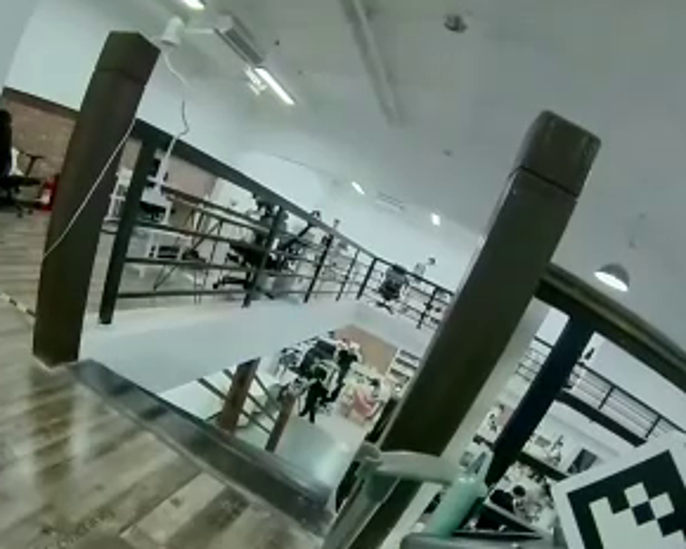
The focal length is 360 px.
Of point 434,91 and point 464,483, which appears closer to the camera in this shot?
point 464,483

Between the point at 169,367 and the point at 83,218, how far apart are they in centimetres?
98.7

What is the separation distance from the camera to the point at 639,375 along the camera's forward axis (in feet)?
17.295

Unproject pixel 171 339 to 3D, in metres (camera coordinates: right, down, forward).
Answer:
(-0.936, 0.318, 1.813)

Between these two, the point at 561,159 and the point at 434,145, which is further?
the point at 434,145

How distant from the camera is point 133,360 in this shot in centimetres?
153.9

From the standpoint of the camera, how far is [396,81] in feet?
17.305

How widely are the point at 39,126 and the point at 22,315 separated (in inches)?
152.31

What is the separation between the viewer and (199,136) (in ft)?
20.197

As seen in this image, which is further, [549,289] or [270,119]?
[270,119]

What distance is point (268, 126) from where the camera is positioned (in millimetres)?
6871

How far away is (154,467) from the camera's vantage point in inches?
35.01

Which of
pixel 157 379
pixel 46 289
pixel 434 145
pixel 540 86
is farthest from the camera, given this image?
pixel 434 145

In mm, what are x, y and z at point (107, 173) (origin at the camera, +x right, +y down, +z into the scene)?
(-829, -410, 1190)

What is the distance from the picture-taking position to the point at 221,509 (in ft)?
2.735

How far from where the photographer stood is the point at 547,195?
73.2 cm

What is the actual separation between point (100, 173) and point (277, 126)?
6137mm

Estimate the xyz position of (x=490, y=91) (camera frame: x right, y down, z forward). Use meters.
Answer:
(1.821, -2.367, 4.431)

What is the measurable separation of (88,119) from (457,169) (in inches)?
226.59

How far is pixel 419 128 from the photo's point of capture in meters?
6.197

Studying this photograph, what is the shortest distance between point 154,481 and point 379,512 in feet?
2.176

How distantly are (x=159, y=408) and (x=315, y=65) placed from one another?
18.791ft

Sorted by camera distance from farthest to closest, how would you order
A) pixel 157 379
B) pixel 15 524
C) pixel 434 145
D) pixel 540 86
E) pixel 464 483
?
pixel 434 145 > pixel 540 86 > pixel 157 379 > pixel 15 524 > pixel 464 483
